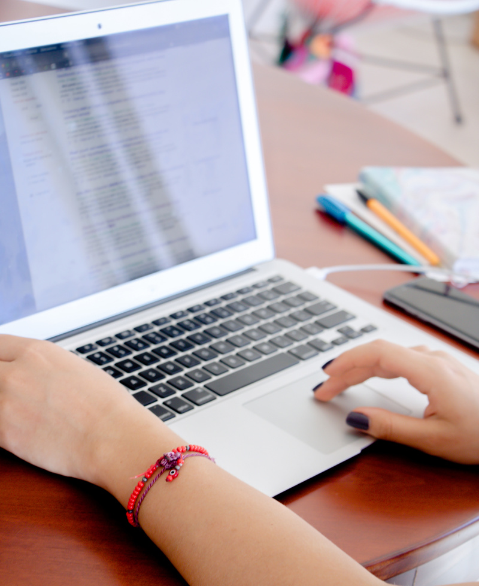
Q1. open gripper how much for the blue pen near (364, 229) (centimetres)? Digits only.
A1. 1.2

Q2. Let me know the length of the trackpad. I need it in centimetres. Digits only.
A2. 12.6

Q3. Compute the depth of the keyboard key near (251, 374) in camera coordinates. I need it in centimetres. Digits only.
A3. 75.1

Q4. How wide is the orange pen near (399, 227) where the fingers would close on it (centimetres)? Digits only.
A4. 1.0

